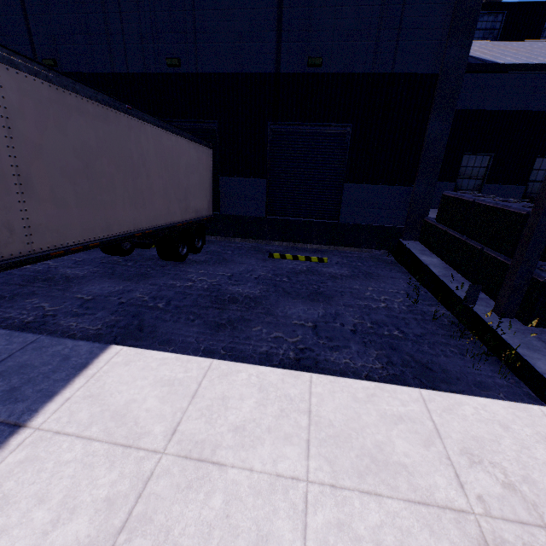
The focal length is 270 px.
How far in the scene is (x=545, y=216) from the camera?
4.57m

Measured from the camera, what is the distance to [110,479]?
7.13 feet

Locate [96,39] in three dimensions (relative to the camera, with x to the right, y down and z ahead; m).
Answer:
(-6.41, -8.49, 9.94)

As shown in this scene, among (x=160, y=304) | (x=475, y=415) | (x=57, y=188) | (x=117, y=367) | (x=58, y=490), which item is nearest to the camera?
(x=58, y=490)

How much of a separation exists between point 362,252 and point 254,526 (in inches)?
434

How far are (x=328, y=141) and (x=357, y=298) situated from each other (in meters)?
6.38

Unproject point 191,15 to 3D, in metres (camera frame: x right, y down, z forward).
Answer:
(-2.76, -8.70, 9.23)

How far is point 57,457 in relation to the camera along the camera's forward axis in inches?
90.8

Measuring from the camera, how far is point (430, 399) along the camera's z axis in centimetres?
305

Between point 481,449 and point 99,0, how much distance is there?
1533cm

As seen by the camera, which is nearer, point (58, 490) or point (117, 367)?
point (58, 490)

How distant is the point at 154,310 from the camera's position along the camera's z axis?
5766 millimetres

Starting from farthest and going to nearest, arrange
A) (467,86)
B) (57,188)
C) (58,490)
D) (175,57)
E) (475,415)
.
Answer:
(467,86), (175,57), (57,188), (475,415), (58,490)

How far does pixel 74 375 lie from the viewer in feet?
10.4

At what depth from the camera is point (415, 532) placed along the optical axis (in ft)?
6.34

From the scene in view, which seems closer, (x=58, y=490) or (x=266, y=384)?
(x=58, y=490)

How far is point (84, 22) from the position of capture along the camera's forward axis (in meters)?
9.80

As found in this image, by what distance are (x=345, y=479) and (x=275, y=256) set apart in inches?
329

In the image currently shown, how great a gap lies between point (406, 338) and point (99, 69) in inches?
540

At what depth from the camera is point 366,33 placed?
8.70 metres

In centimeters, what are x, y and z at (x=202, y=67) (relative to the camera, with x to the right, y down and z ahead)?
(-251, -732, 974)

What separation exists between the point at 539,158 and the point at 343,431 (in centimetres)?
1908

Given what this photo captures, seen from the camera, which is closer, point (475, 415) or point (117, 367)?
point (475, 415)
